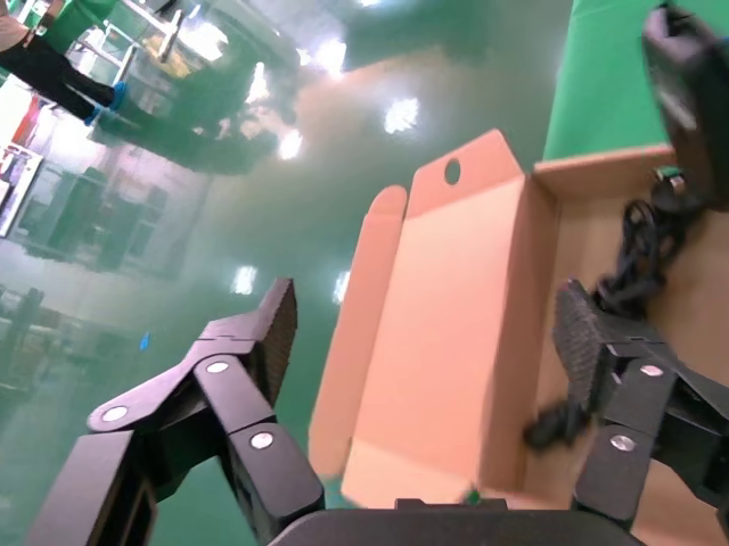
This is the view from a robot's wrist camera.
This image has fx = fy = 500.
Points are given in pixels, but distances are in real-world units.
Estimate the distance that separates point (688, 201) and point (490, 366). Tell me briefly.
Straight-line distance, point (688, 201) to point (490, 366): 17.3cm.
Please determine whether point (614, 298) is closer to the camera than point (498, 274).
yes
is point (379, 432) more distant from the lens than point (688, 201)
yes
